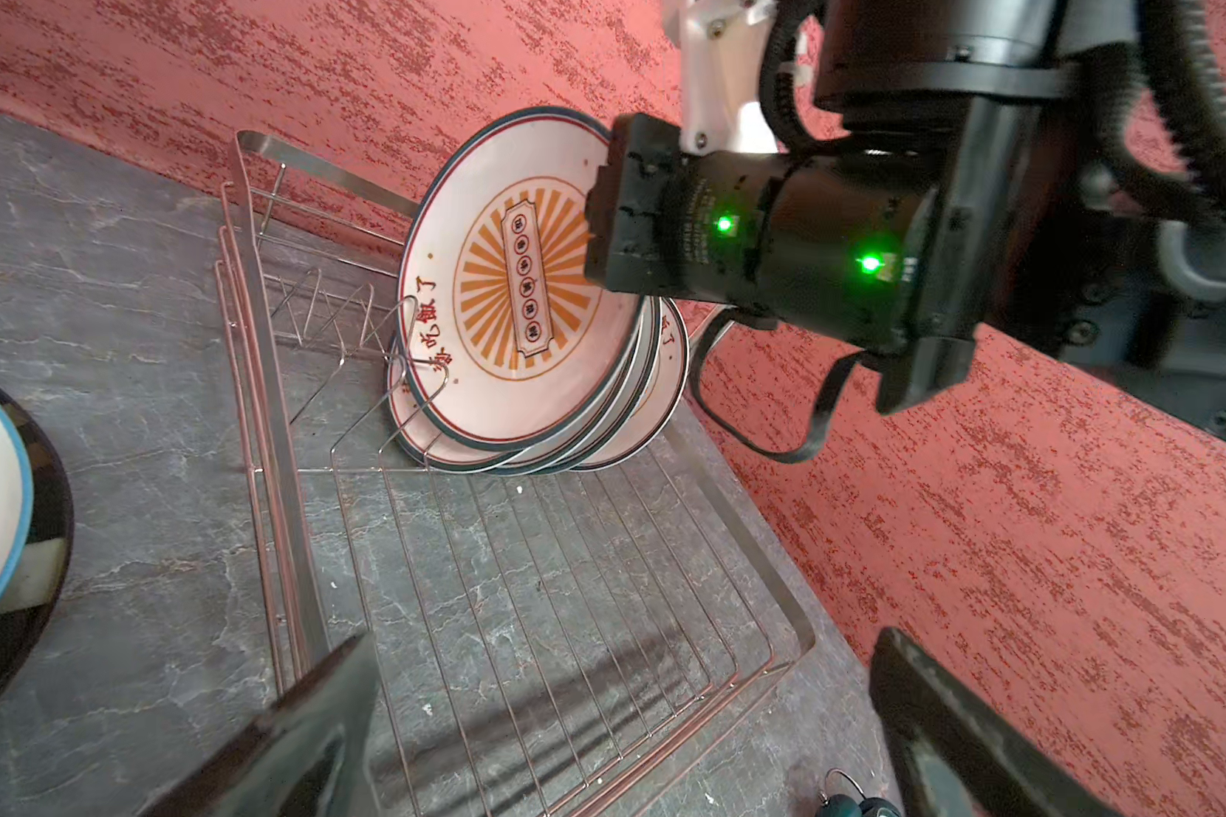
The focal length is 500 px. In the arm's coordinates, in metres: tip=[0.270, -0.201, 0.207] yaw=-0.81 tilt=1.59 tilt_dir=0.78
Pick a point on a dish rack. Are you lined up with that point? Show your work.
Dish rack: at (582, 615)
Going straight down, the gripper lands: below the picture
Offset right in the picture ≈ 0.121 m
Offset up in the picture ≈ 0.205 m
Picture right, in the arm's axes = (cos(yaw), sin(yaw)) = (cos(-0.81), sin(-0.81)) = (0.689, -0.724)
Picture up, in the arm's axes = (-sin(yaw), cos(yaw)) = (0.724, 0.689)
Move = offset right × picture right + offset up × picture up = 0.121 × (0.689, -0.724) + 0.205 × (0.724, 0.689) = (0.232, 0.054) m
Goal = tip + move = (0.270, -0.201) + (0.232, 0.054) = (0.502, -0.147) m
Distance to move = √(0.232² + 0.054²) = 0.238 m
Lined up (within 0.02 m)? 0.238 ≥ 0.02, so no
